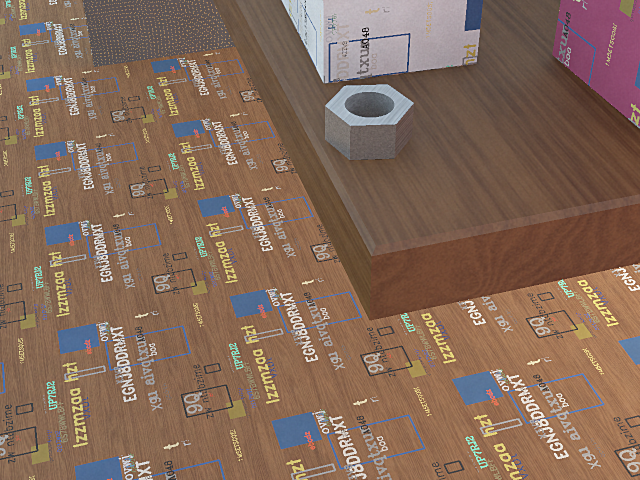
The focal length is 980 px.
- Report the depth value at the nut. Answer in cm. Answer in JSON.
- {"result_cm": 31.7}
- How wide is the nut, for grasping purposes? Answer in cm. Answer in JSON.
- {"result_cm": 2.9}
